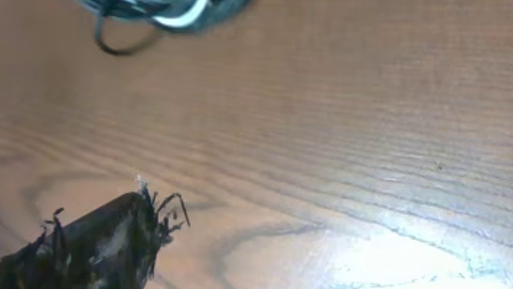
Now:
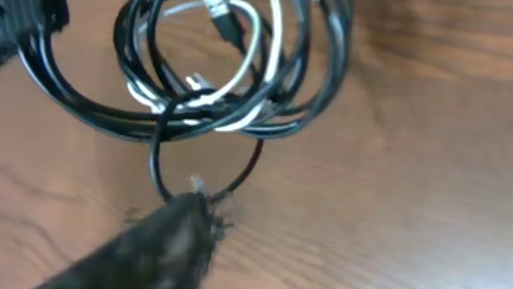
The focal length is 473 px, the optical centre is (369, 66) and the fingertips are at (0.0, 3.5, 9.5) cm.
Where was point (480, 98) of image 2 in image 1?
out of view
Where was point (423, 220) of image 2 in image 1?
[303, 103]
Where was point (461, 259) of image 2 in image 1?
[340, 136]
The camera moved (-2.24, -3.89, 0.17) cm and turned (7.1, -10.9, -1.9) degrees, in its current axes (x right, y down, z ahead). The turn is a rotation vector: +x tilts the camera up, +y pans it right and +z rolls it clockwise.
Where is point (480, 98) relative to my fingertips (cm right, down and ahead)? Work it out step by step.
In image 1: out of view, so can't triangulate
Estimated depth ≈ 32.4 cm
Right of the camera = (x - centre x) × depth / focal length = (480 - 369) × 32.4 / 473 = 7.6 cm
Down from the camera = (y - centre y) × depth / focal length = (98 - 66) × 32.4 / 473 = 2.2 cm
Offset = (right, down, depth) - fingertips = (7.6, 2.2, 32.4) - (0.0, 3.5, 9.5) = (7.6, -1.3, 22.9) cm
Would the fingertips close on that exact spot? no
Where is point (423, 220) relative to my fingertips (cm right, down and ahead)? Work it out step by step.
In image 1: (303, 103)
Lens distortion: small
Corrected for the turn = (303, 103) rotated by (-7.1, 10.9, 1.9) degrees = (391, 162)
Disparity in y = 162 - 220 = -58 px
Pixels from centre = 162 - 66 = 96 px
Depth = (focal length × move down - pixels from centre × move ahead) / disparity = (473 × (-3.89) - 96 × 0.17) / (-58) = (-1839.97 - 16.32) / (-58) = -1856.29 / (-58) = 32.0 cm
Right of the camera = (x - centre x) × depth / focal length = (423 - 369) × 32.0 / 473 = 3.7 cm
Down from the camera = (y - centre y) × depth / focal length = (220 - 66) × 32.0 / 473 = 10.4 cm
Offset = (right, down, depth) - fingertips = (3.7, 10.4, 32.0) - (0.0, 3.5, 9.5) = (3.7, 6.9, 22.5) cm
Would the fingertips close on that exact spot? no
